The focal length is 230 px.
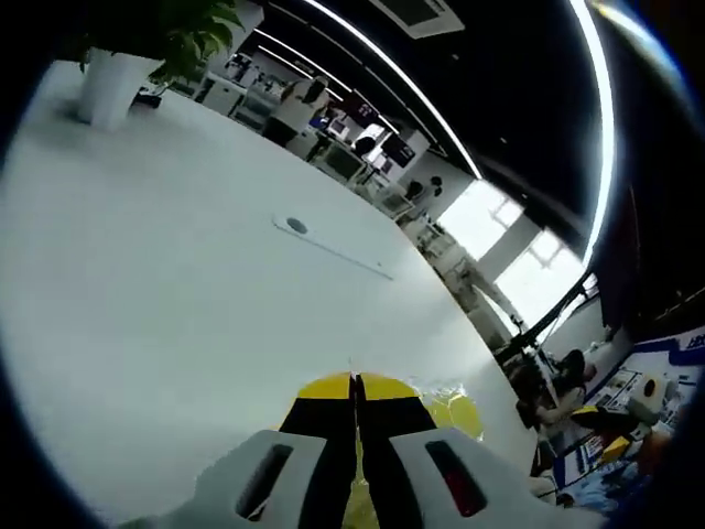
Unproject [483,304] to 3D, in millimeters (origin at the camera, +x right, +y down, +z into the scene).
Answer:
(1197, 377, 1952)

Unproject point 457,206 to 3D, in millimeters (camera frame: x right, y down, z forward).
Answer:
(2617, -1501, 5502)

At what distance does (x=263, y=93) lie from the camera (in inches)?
85.31

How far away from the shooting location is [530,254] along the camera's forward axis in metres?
3.928

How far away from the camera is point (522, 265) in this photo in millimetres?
4002

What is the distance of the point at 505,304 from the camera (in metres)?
3.975

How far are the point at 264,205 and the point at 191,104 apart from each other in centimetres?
60.5

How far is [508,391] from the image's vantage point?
0.512 meters

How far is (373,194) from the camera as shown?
3.126 m

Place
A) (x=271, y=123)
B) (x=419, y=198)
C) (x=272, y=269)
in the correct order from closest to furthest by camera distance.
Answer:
1. (x=272, y=269)
2. (x=271, y=123)
3. (x=419, y=198)

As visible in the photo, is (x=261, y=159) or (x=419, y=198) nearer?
(x=261, y=159)

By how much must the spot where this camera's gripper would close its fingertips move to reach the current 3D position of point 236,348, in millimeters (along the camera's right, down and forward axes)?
(-91, 15, 32)

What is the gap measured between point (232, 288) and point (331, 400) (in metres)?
0.164

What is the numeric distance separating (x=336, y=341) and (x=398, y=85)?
5.723m

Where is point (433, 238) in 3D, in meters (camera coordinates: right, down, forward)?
(1.595, -0.541, 4.632)

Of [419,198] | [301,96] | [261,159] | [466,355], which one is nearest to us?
[466,355]

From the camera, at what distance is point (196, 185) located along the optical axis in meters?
0.261

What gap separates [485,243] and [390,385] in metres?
5.533

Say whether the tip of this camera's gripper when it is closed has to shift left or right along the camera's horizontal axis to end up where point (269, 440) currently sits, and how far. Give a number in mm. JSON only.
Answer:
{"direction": "left", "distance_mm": 22}

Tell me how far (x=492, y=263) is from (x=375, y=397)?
209.25 inches

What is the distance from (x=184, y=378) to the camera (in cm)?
10.8

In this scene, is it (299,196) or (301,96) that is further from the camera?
(301,96)

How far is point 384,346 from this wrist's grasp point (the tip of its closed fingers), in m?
0.191

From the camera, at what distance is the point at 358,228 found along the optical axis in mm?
637

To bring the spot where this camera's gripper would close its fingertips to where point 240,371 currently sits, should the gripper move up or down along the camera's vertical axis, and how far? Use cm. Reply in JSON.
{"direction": "down", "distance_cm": 2.9}

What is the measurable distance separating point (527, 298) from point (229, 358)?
5.075 m

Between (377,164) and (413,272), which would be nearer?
(413,272)
